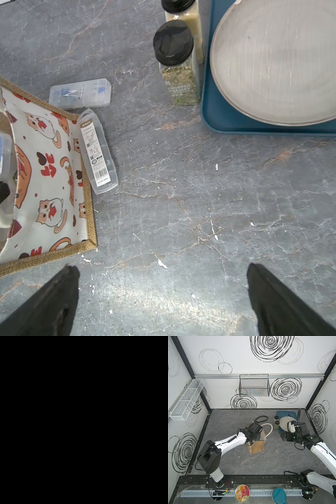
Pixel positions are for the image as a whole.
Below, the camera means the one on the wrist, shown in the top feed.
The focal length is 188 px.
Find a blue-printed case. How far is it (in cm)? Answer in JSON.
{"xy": [79, 94], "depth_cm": 33.6}
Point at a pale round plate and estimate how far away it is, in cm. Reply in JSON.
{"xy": [303, 58], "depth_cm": 24.5}
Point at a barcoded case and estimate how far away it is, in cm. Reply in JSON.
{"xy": [98, 151], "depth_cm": 31.1}
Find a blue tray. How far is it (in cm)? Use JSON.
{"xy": [307, 129], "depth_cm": 23.9}
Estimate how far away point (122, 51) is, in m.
0.348
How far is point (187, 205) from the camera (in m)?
0.271
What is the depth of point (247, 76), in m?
0.262
